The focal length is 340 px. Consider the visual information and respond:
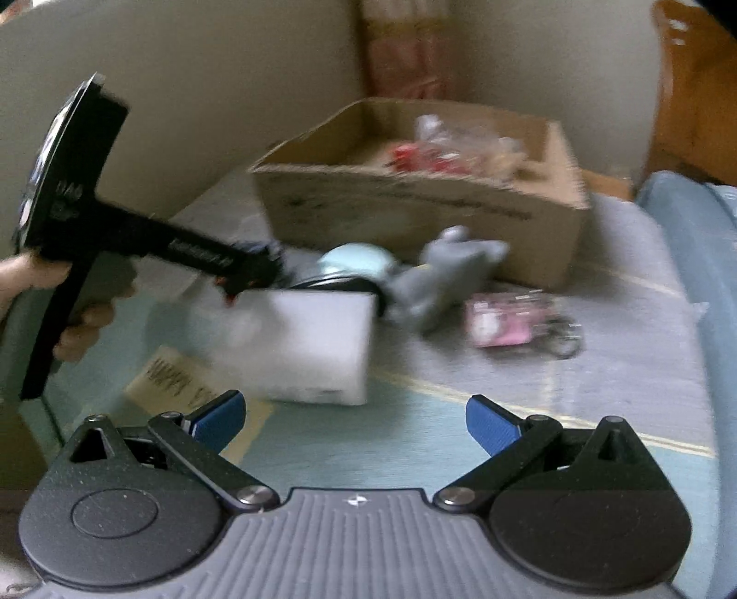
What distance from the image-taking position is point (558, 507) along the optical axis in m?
0.046

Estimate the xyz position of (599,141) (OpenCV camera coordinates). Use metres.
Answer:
(0.821, -0.599, 0.842)

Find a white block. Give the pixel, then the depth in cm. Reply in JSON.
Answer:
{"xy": [304, 346], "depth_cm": 17.1}

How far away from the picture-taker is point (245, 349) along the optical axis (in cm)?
17.4

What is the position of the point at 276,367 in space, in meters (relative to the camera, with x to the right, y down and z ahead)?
(-0.042, 0.026, 0.169)

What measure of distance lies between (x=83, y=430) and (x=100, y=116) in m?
0.143

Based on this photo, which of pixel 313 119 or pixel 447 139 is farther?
pixel 313 119

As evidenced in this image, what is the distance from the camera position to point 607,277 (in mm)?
233

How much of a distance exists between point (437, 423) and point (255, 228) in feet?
0.828

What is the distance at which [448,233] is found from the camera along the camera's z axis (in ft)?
0.659

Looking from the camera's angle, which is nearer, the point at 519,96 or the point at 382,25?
the point at 382,25

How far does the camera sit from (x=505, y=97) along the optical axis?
2.969 feet

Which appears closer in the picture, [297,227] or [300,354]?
[300,354]

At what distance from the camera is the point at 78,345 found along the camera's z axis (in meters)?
0.155

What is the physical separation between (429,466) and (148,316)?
25.2cm

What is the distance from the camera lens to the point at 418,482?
0.156m

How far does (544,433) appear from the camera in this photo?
0.079m

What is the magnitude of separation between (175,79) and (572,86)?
3.659 feet
